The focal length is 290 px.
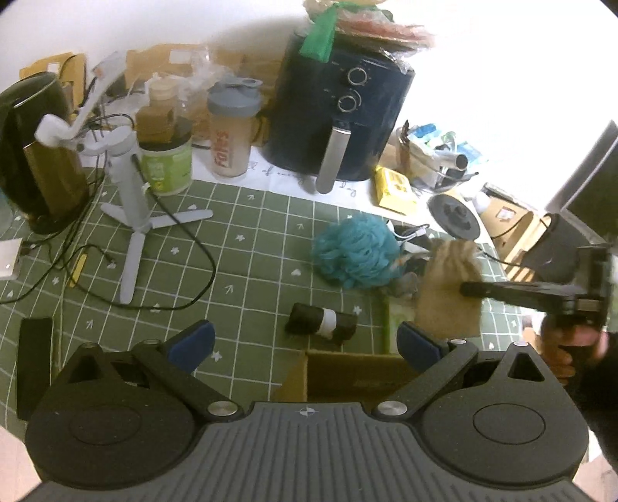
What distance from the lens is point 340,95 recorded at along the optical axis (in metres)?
0.430

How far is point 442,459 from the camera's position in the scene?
0.038 metres

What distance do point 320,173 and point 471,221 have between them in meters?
0.415

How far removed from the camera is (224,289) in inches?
15.66

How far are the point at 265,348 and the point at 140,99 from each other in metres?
0.650

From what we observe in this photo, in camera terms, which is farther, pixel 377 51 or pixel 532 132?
pixel 532 132

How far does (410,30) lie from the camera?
0.316 m

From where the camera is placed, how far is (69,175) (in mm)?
354

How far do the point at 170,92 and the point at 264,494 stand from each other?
48.3cm

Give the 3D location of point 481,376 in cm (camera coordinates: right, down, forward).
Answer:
(6.1, 4.1, 8.0)

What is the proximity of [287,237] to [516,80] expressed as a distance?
2.938 feet

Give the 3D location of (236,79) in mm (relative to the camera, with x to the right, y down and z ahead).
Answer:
(-114, -288, 389)

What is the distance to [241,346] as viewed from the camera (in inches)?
14.01

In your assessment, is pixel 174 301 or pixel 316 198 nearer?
pixel 174 301

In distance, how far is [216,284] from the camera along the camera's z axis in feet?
1.308

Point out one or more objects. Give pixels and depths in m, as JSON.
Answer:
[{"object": "pouch", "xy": [449, 288], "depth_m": 0.307}, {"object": "bath pouf", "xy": [355, 251], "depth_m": 0.372}, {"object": "cardboard box", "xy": [347, 373], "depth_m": 0.233}, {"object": "mat", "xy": [247, 247], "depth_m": 0.449}, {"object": "air fryer", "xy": [339, 112], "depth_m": 0.453}]

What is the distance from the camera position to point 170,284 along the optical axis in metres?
0.379

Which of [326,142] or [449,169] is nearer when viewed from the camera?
[326,142]
